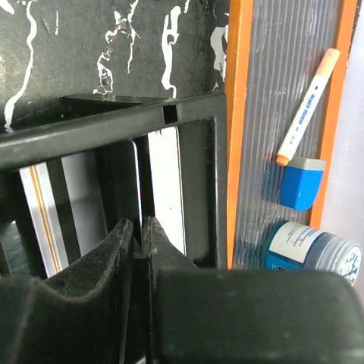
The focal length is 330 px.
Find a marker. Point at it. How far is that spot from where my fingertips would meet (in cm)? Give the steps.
Where the fingertips would meet: pixel (136, 224), depth ≈ 14.9 cm
Marker: pixel (307, 106), depth ≈ 30.0 cm
Forward = object depth - fingertip depth = 30.0 - 14.9 = 15.1 cm
Right of the fingertips ≈ 14.8 cm
Down from the fingertips ≈ -9.0 cm
Total distance = √(forward² + right² + down²) = √(15.1² + 14.8² + (-9.0)²) = 23.0 cm
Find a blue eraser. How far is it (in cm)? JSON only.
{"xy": [300, 182], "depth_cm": 30.6}
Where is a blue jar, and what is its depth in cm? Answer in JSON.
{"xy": [310, 250], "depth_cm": 29.8}
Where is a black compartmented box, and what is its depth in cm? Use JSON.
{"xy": [60, 136], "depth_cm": 10.2}
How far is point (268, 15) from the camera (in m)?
0.256
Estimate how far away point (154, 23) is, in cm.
20.4
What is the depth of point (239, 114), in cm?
24.6
